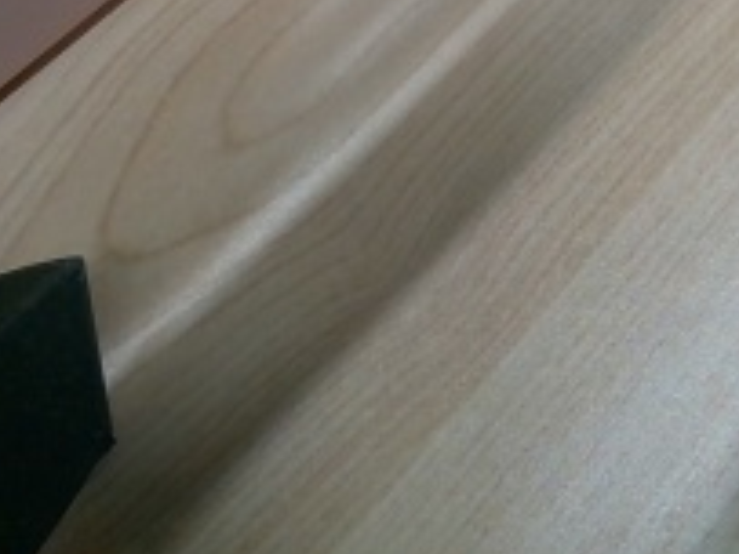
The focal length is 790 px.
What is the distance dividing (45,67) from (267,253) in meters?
0.043

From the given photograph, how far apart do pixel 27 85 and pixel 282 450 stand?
63 mm

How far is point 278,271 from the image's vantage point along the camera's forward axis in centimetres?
10.4

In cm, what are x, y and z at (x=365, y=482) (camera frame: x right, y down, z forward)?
(0.0, 2.5, 9.5)

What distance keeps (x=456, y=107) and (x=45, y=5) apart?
5.6 centimetres

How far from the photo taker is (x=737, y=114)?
0.106 metres

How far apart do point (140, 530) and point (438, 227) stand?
5.2 cm

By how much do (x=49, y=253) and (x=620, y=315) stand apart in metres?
0.075

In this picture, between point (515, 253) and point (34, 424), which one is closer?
point (34, 424)

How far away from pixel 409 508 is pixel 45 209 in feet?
0.204

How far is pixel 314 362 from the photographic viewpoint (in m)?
0.100

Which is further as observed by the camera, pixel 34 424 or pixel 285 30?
pixel 285 30

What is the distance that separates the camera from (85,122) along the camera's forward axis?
0.112m

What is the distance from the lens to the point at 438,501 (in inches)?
3.70

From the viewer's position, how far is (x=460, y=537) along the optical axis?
92mm

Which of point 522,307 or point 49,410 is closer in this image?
point 49,410

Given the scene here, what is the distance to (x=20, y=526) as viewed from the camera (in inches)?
2.87

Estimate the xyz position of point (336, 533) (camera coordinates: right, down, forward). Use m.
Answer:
(-0.004, 0.030, 0.094)

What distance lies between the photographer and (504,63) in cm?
11.1

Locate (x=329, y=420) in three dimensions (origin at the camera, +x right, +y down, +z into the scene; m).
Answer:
(-0.005, 0.018, 0.098)

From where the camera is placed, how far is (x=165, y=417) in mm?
99
